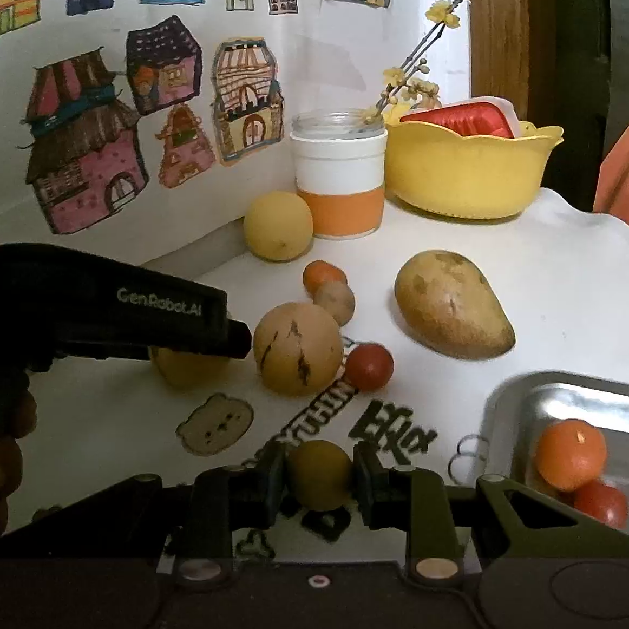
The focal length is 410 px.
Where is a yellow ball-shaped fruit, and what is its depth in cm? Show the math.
Pixel: (278, 226)
Opposite edges: (243, 226), (313, 226)
Size in the image = 313 − 243 = 70 px
True size ≈ 5.5 cm
Depth = focal length × true size ÷ size in the image = 410 × 5.5 ÷ 70 = 32.2 cm
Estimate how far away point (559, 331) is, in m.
0.23
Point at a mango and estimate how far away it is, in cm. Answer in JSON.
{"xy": [453, 305], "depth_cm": 19.7}
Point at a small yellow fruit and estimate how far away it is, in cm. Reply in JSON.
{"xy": [320, 473], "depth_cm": 12.5}
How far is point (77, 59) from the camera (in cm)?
15.7
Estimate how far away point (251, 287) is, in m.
0.29
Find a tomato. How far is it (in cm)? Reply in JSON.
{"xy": [602, 505], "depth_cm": 12.1}
